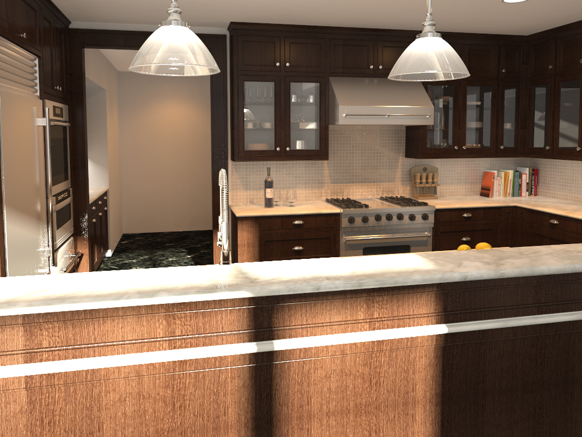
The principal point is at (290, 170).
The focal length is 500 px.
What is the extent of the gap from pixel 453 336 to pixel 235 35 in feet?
11.3

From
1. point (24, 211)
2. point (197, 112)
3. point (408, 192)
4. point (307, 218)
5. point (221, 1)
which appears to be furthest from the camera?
point (197, 112)

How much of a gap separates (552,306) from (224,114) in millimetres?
3522

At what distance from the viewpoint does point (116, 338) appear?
60.7 inches

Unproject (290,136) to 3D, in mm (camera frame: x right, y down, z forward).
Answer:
(-8, -319, 4692)

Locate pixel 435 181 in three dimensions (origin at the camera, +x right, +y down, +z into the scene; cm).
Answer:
(151, 11, 525)

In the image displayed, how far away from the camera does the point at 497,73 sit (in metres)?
5.13

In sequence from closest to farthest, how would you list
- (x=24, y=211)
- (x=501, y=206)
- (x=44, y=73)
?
(x=24, y=211)
(x=44, y=73)
(x=501, y=206)

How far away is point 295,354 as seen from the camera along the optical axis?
1.67 m

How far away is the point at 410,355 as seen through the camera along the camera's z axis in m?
1.77

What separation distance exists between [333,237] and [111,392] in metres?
3.13

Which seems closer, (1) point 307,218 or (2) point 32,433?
(2) point 32,433

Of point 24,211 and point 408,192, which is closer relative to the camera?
point 24,211

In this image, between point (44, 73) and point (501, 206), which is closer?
point (44, 73)

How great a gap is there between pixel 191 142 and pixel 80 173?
12.2ft

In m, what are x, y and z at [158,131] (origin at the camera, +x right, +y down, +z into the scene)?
(-2.14, -0.64, 8.12)

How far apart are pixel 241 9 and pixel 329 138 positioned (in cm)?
162

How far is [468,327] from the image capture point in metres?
1.79

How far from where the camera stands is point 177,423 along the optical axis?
160 cm

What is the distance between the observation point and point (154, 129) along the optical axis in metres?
8.11

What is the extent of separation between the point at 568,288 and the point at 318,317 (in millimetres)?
983

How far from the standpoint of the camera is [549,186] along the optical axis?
17.5ft

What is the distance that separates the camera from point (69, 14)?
420 cm
